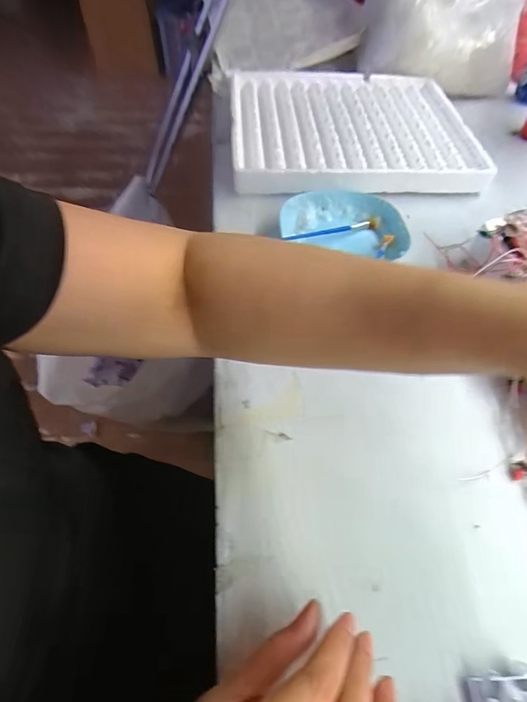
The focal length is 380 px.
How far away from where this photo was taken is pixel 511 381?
320 millimetres

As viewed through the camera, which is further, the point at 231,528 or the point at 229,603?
the point at 231,528

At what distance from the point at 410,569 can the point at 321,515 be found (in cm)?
6.6

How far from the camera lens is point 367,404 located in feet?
1.00

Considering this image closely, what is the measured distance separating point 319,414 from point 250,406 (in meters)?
0.06

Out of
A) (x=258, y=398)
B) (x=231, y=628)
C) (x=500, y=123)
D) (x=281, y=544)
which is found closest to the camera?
(x=231, y=628)

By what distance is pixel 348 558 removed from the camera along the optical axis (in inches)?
9.37

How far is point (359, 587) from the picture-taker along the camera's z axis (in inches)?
8.91

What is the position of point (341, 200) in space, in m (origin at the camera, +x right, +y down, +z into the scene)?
(0.091, -0.169, 0.461)

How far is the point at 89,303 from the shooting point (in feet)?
0.72

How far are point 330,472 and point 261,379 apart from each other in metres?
0.10

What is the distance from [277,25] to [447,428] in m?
0.94

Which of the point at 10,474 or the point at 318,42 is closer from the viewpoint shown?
the point at 10,474

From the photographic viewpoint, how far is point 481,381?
31.9 centimetres

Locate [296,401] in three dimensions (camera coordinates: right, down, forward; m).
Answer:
(0.028, 0.044, 0.310)

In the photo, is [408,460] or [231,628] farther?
[408,460]

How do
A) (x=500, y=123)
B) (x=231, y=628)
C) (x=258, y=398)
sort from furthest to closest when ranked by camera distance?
(x=500, y=123) > (x=258, y=398) > (x=231, y=628)

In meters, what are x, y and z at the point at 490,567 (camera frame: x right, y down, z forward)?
(0.151, 0.145, 0.236)

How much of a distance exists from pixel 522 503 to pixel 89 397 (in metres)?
0.64

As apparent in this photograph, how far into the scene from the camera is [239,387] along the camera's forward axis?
0.32 metres

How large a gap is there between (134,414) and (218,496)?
0.54 metres

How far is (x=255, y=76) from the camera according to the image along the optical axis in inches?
26.14

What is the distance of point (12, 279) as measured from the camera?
0.654ft
